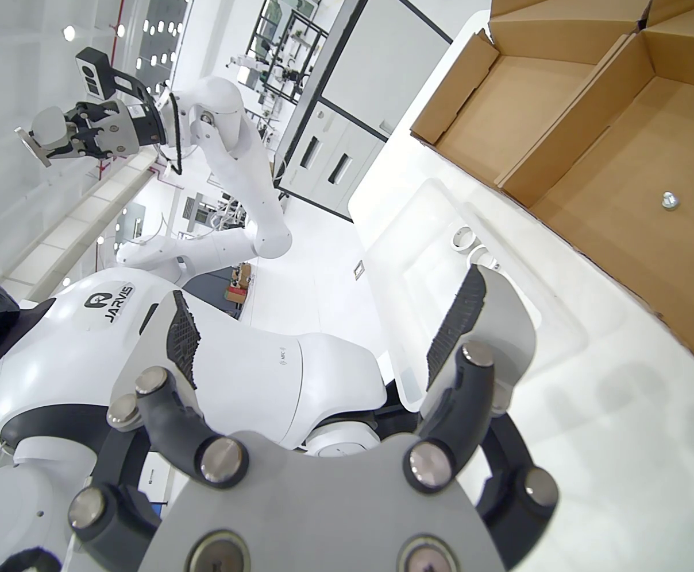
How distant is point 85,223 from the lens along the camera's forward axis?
14.481ft

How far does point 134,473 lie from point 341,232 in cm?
275.8

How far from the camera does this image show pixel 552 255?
0.35 meters

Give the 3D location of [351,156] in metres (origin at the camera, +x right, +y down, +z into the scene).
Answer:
(0.003, -0.498, 1.044)

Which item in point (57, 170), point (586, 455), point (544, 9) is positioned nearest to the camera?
point (586, 455)

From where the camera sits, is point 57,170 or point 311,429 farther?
point 57,170

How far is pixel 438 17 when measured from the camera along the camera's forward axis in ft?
6.95

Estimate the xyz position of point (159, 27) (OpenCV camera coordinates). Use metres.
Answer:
(-3.293, -4.568, 4.158)

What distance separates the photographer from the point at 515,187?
358 millimetres

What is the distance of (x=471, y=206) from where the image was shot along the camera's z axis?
48.0cm

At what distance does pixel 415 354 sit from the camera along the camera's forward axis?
427 mm

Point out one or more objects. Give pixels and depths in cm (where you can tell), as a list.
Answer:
- shallow clear tray (412, 267)
- grey cabinet (332, 148): 99.7 cm

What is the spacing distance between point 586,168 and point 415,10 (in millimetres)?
847

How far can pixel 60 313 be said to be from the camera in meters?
0.35

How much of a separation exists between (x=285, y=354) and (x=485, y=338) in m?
0.48

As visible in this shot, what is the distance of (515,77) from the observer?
0.47 meters

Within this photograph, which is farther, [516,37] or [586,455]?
[516,37]

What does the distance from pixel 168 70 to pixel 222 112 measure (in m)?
6.50
